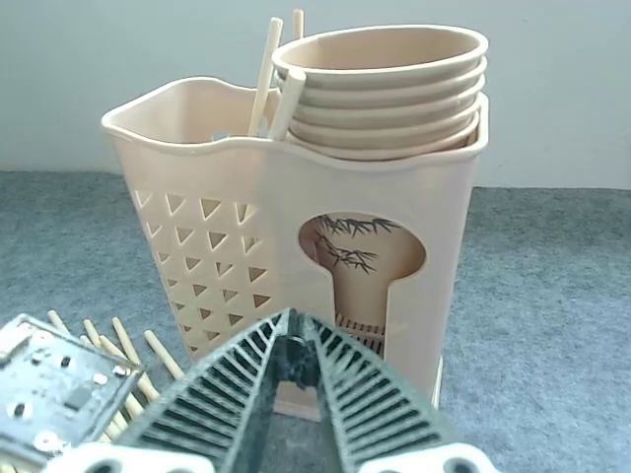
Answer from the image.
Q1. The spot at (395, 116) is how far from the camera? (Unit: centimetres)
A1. 13.6 centimetres.

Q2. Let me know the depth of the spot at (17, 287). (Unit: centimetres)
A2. 34.6 centimetres.

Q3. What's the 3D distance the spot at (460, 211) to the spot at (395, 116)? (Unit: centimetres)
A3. 4.3 centimetres.

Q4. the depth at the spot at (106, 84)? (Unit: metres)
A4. 0.465 metres.

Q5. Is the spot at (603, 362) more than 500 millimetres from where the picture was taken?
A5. No.

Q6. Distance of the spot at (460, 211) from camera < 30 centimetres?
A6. Yes.

